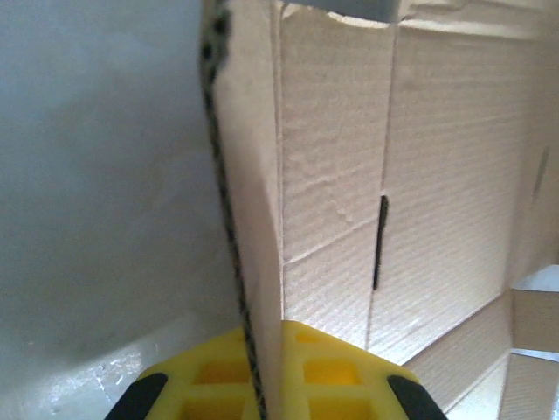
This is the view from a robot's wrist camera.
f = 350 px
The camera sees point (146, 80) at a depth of 3 in.
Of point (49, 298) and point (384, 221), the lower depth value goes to point (49, 298).
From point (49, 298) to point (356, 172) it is 4 in.
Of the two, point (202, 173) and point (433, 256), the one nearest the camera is point (202, 173).
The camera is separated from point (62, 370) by 3 in.
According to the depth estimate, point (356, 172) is 5 in from the camera.
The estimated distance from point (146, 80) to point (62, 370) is 3 in.
